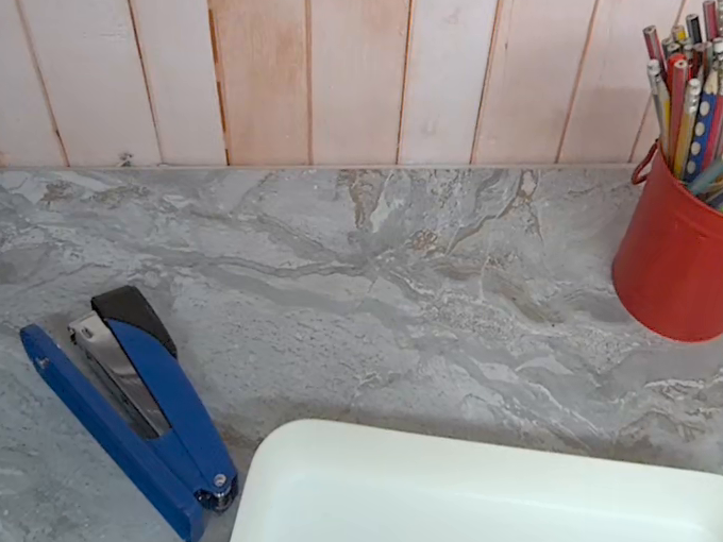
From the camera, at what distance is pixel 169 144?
0.565m

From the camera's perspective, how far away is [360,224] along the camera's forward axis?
522 mm

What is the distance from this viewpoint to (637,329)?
46.7 cm

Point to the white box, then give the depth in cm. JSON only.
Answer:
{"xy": [256, 469], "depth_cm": 37.4}

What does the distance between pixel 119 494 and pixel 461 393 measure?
191 mm

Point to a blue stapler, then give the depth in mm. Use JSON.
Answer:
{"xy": [134, 405], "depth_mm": 415}

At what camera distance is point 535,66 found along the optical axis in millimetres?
526

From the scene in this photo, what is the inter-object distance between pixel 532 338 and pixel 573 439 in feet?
0.222

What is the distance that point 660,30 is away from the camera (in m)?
0.506

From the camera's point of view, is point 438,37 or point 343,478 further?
point 438,37

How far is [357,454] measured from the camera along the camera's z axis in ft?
1.316

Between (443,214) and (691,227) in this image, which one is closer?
(691,227)

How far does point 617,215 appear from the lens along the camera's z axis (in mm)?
531

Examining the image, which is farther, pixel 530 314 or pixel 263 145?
pixel 263 145

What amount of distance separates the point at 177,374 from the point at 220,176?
0.176 metres

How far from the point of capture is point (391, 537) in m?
0.389

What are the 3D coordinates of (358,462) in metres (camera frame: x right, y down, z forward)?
(0.002, 0.095, 0.403)

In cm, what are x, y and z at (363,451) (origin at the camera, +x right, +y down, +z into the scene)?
(0.4, 8.8, 40.0)

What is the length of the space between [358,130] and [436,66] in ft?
0.261
